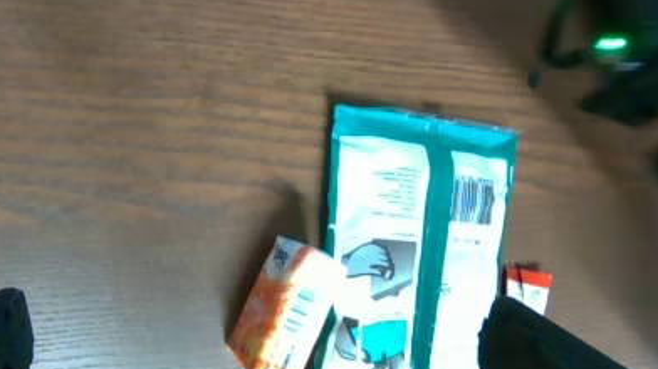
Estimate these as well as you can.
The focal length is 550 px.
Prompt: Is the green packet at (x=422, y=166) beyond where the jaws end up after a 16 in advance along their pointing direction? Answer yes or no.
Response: No

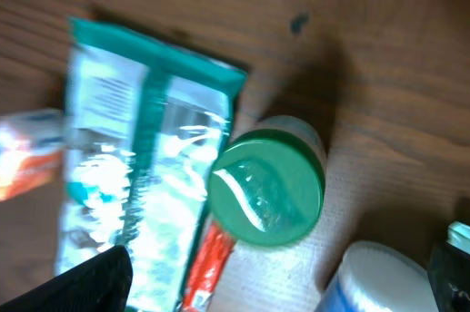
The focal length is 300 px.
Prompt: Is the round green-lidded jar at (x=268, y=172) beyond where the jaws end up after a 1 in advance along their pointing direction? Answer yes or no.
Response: Yes

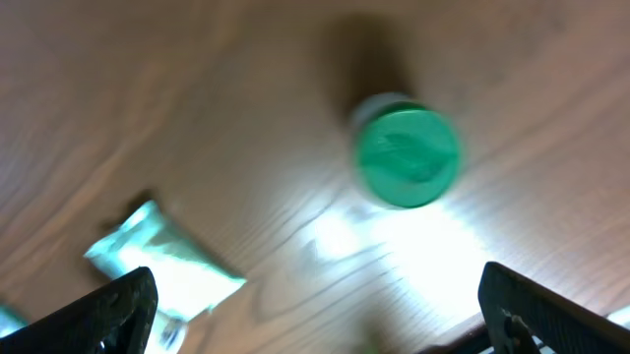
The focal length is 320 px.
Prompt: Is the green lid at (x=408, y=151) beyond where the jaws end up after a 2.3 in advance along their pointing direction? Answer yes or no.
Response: Yes

